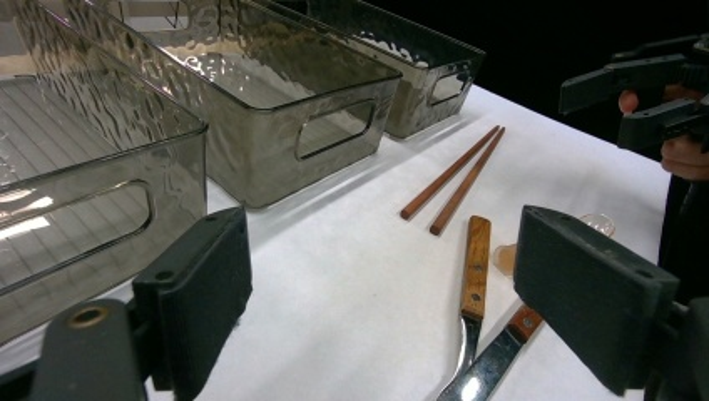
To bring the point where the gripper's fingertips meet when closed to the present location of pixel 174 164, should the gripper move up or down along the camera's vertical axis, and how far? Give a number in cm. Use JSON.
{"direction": "up", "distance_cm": 2.4}

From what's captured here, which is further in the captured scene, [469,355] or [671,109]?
[671,109]

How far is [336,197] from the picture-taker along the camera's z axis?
278 mm

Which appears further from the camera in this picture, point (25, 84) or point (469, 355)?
point (25, 84)

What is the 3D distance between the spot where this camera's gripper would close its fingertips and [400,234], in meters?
0.150

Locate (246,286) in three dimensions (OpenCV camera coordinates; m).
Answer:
(-0.030, 0.023, 0.099)

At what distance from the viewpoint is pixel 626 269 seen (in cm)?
6.6

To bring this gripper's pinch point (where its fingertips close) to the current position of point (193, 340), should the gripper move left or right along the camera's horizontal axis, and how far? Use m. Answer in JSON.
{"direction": "left", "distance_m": 0.040}

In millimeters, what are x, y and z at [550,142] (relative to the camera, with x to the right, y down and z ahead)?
(247, -73, 455)

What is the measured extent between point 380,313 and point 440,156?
0.208 metres

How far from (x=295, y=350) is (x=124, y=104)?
0.182 meters

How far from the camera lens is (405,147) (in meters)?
0.363

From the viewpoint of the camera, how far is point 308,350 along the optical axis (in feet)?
0.587

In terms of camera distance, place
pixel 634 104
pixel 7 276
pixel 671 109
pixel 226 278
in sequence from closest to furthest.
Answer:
pixel 226 278 < pixel 7 276 < pixel 671 109 < pixel 634 104

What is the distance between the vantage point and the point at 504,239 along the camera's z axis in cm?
28.1

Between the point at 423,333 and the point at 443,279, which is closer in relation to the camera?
the point at 423,333

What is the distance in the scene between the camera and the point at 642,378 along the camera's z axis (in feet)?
0.217

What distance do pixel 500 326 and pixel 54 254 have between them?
0.813 feet

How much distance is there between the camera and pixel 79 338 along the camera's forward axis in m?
0.055

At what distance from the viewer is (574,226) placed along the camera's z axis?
84 millimetres

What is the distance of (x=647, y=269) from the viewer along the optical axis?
0.066 meters

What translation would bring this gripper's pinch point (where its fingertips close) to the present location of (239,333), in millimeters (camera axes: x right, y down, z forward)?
(-66, 58, 65)

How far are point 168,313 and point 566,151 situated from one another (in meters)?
0.490

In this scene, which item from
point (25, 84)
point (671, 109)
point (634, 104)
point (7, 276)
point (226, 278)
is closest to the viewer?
point (226, 278)

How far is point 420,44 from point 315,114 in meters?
0.298

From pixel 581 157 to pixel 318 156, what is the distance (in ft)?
1.157

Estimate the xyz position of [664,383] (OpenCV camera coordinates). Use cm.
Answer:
(5.3, 3.1, 6.1)
